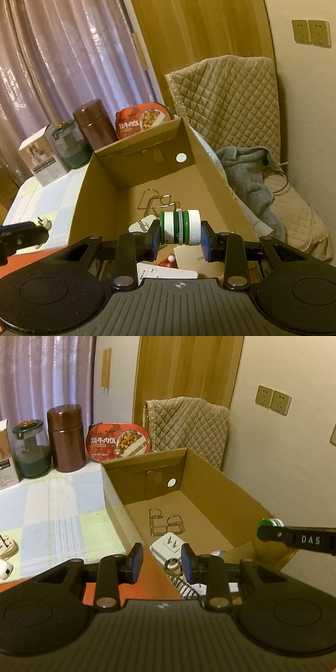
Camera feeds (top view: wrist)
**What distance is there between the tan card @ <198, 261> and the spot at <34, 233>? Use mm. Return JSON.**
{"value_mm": 206}

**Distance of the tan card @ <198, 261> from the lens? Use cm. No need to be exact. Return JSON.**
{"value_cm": 24}

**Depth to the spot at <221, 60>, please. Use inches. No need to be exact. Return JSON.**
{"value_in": 23}

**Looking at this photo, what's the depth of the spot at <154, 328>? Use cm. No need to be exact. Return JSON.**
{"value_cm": 4}

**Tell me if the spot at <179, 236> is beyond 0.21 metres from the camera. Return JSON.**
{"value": false}

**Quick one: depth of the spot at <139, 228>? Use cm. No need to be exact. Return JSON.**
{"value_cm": 34}

